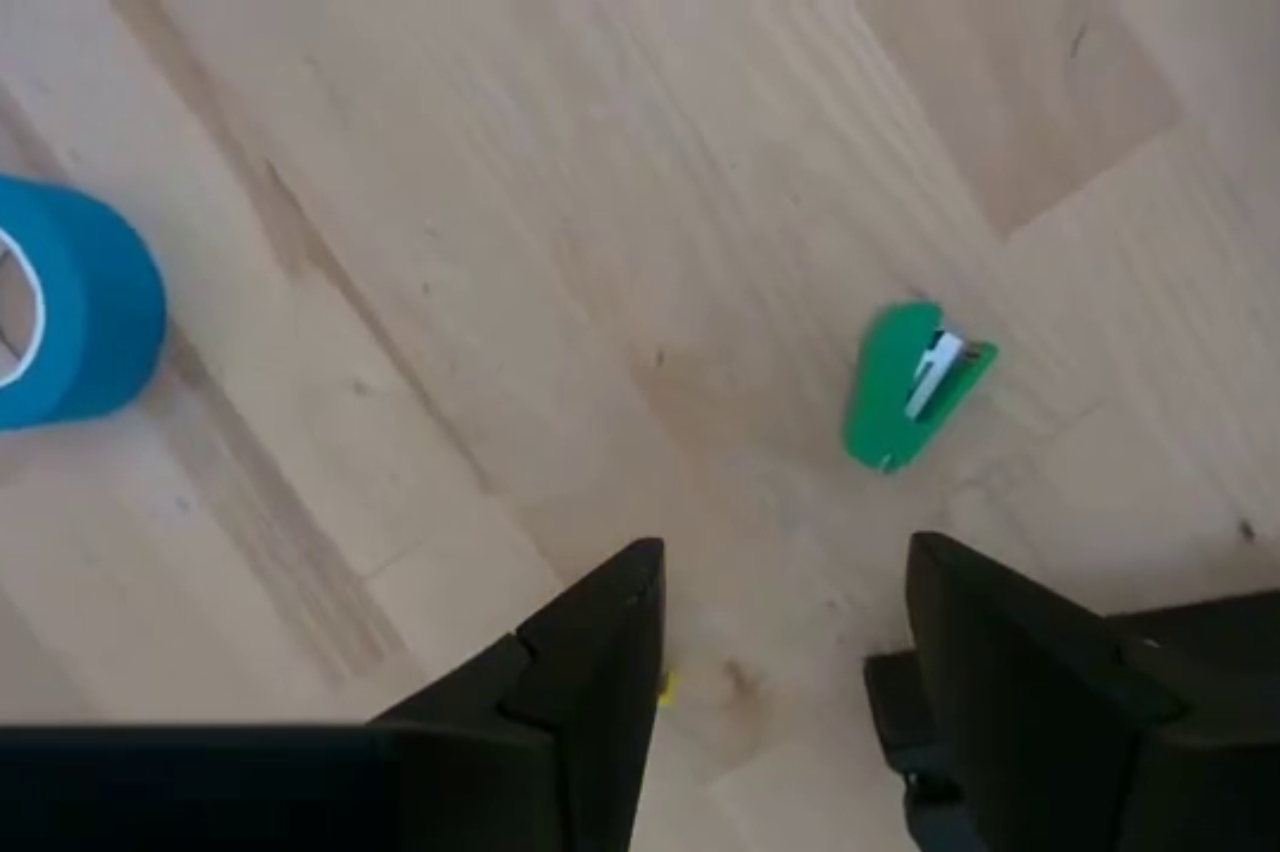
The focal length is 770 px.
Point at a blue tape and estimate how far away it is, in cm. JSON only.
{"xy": [79, 372], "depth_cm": 18.4}
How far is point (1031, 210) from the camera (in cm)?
18.1
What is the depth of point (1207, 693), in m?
0.062
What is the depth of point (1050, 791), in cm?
7.0
